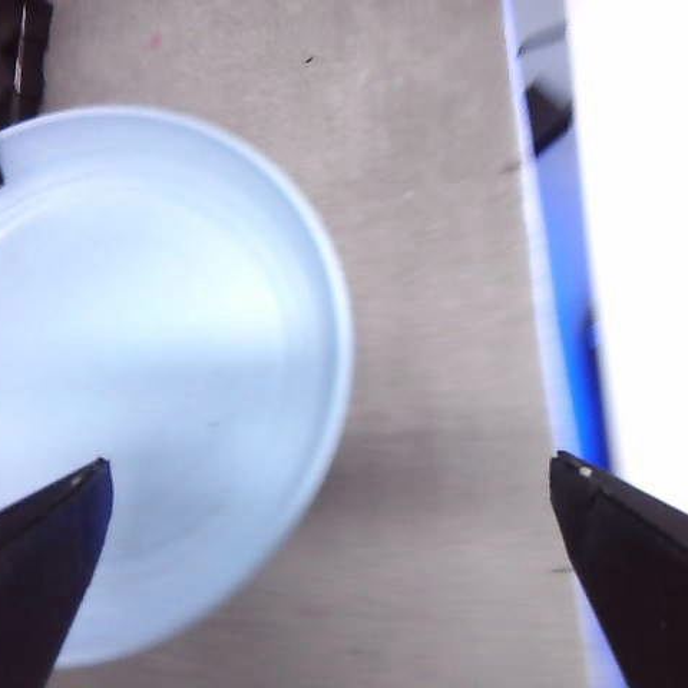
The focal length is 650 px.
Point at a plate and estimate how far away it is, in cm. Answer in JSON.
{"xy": [136, 307], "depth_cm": 22.2}
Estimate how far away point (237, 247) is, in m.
0.218
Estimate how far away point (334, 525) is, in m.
0.366
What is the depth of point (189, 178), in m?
0.221
